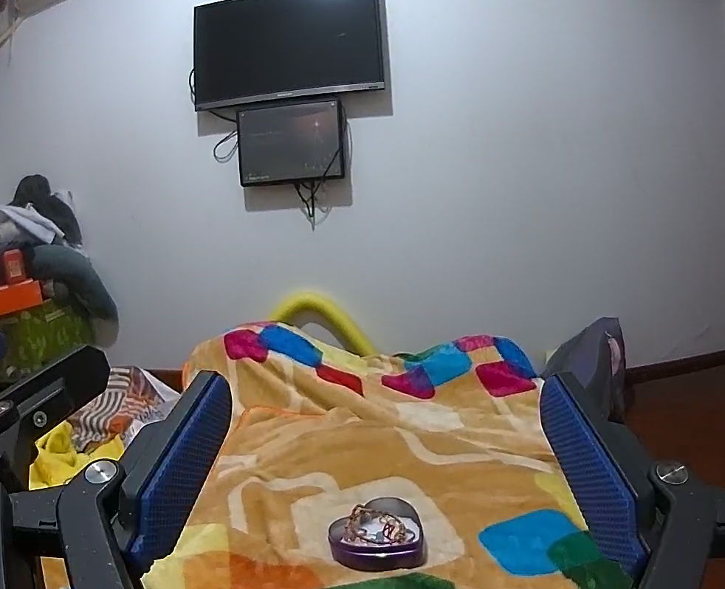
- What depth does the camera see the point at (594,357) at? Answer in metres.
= 1.49
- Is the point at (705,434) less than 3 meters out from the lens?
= yes
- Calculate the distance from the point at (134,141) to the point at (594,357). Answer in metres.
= 2.00
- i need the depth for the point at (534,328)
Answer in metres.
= 1.75
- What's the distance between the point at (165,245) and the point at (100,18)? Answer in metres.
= 1.12
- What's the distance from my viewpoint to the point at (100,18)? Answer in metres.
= 1.54
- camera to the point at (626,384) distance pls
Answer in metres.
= 1.78
